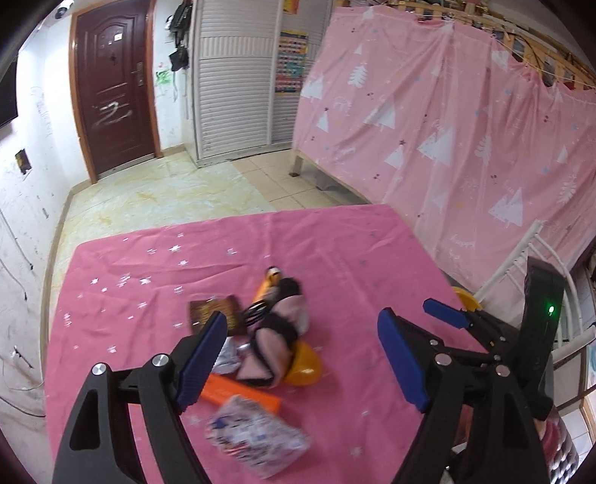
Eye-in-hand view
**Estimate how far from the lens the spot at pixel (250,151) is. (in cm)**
219.5 cm

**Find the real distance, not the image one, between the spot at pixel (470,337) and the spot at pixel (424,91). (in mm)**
1253 mm

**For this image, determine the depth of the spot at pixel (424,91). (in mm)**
918 mm

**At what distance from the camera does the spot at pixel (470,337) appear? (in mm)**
231 mm

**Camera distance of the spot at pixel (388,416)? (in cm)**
16.4 cm

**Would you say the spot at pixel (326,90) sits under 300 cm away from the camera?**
yes

